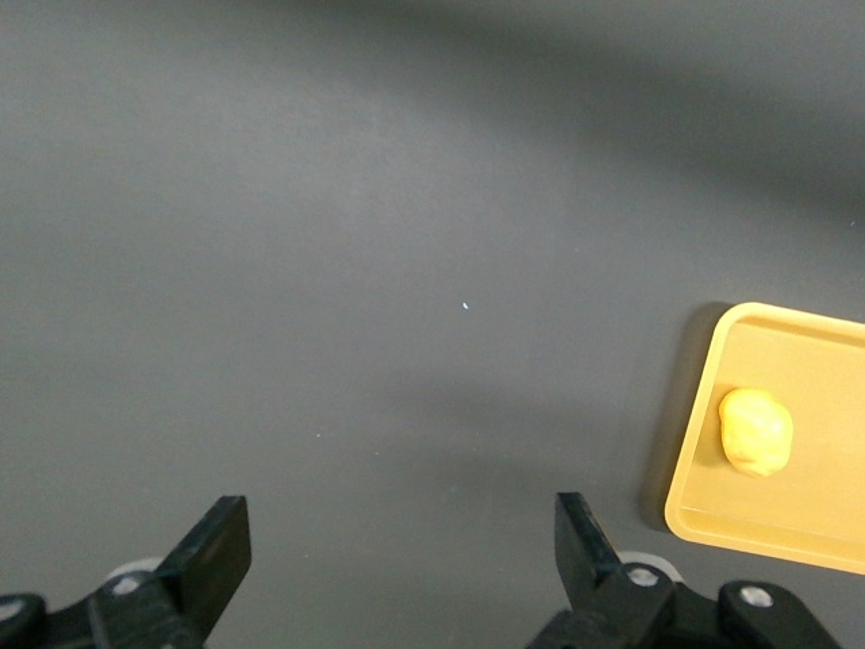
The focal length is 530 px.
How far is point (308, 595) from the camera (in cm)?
60.5
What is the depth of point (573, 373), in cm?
56.4
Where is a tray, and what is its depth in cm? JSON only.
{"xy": [696, 472], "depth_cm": 57.6}
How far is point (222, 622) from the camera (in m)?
0.612
